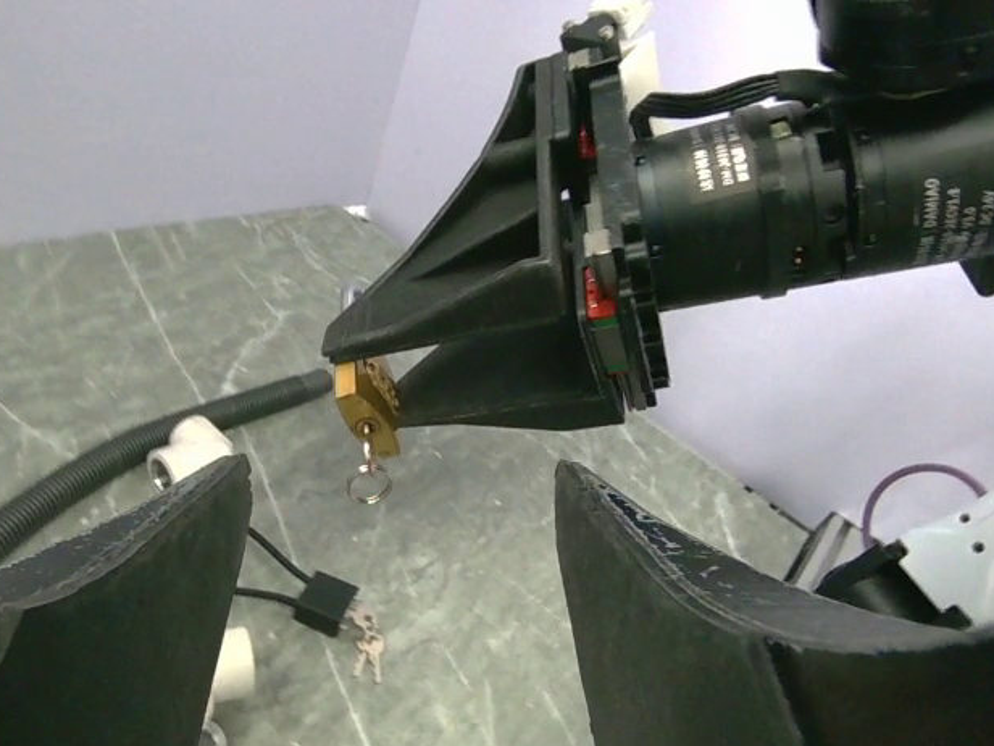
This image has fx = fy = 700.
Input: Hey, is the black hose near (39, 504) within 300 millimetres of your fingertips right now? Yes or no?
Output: no
